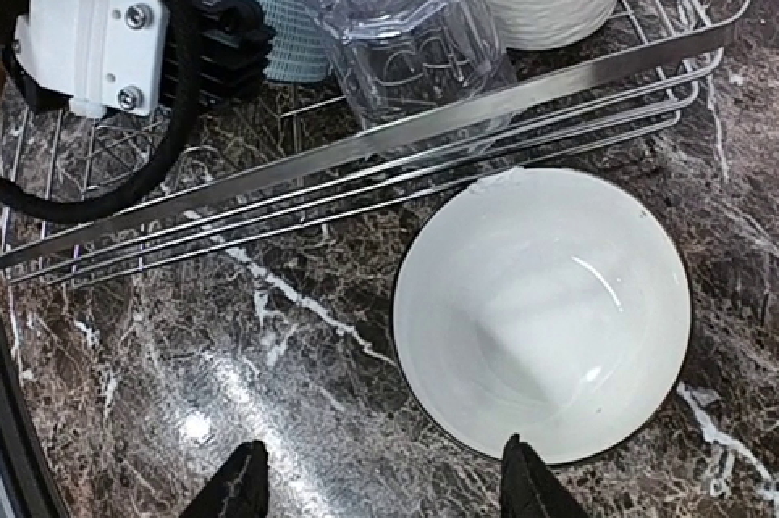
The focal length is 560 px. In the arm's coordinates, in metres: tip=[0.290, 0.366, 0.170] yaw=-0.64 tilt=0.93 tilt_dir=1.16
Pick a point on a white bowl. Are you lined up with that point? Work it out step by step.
White bowl: at (543, 302)
Spot straight below the gripper: (469, 453)
Offset right in the image ≈ 0.029 m
Offset up in the image ≈ 0.061 m
Image right, in the arm's axes = (cos(yaw), sin(yaw)) = (cos(-0.64), sin(-0.64)) = (0.802, -0.597)
Image up, in the arm's axes = (-sin(yaw), cos(yaw)) = (0.597, 0.802)
Move = offset right × image right + offset up × image up = 0.029 × (0.802, -0.597) + 0.061 × (0.597, 0.802) = (0.060, 0.032) m
New position = tip + move = (0.290, 0.366) + (0.060, 0.032) = (0.350, 0.398) m
Distance to move = √(0.060² + 0.032²) = 0.068 m
Lined up (within 0.02 m)? 0.068 ≥ 0.02, so no
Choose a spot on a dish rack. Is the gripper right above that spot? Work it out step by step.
Dish rack: at (280, 163)
Spot straight below the gripper: (469, 453)
Offset right in the image ≈ -0.051 m
Offset up in the image ≈ 0.097 m
Image right, in the arm's axes = (cos(yaw), sin(yaw)) = (cos(-0.64), sin(-0.64)) = (0.802, -0.597)
Image up, in the arm's axes = (-sin(yaw), cos(yaw)) = (0.597, 0.802)
Move = offset right × image right + offset up × image up = -0.051 × (0.802, -0.597) + 0.097 × (0.597, 0.802) = (0.017, 0.108) m
New position = tip + move = (0.290, 0.366) + (0.017, 0.108) = (0.307, 0.474) m
Distance to move = √(0.017² + 0.108²) = 0.109 m
Lined up (within 0.02 m)? 0.109 ≥ 0.02, so no
